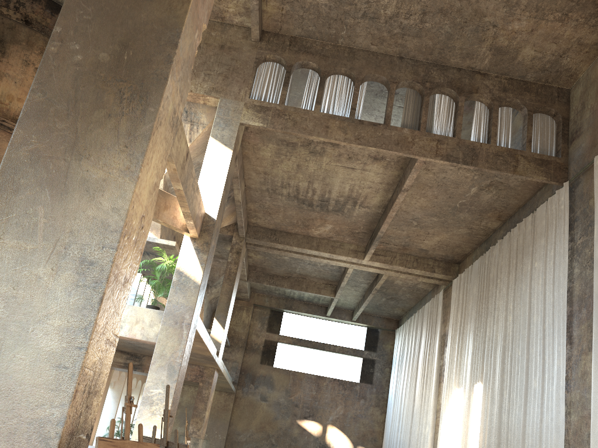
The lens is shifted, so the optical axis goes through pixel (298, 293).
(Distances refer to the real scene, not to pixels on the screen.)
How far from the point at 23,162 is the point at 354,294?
2179 centimetres

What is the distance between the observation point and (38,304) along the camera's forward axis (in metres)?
3.80

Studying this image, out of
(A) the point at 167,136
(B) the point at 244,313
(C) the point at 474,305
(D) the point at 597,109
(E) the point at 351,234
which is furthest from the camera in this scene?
(B) the point at 244,313

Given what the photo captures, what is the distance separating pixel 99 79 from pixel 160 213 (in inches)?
254

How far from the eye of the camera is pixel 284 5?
1216 centimetres

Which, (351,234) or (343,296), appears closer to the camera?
(351,234)

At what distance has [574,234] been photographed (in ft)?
37.9

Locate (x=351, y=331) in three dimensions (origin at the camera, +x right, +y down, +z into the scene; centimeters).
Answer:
(588, 420, 5711)

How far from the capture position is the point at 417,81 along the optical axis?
12859 millimetres

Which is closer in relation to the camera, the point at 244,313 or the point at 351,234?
the point at 351,234

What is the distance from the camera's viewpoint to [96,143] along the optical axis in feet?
13.8

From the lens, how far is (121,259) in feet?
13.4

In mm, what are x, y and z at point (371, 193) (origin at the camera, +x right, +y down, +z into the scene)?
(2198, -3007, 15512)

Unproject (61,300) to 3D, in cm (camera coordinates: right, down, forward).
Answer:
(-177, 5, 382)

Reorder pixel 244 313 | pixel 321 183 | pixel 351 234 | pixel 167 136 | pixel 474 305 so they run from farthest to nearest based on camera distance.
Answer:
pixel 244 313 > pixel 351 234 > pixel 474 305 > pixel 321 183 > pixel 167 136

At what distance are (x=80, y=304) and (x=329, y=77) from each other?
11.1 meters

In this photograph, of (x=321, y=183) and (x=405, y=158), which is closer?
(x=405, y=158)

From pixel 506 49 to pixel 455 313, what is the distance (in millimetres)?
8910

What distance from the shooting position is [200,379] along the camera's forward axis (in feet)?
57.9

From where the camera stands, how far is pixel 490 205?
588 inches

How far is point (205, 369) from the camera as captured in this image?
58.2ft

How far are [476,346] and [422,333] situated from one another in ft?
21.5

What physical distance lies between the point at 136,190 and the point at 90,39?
152cm
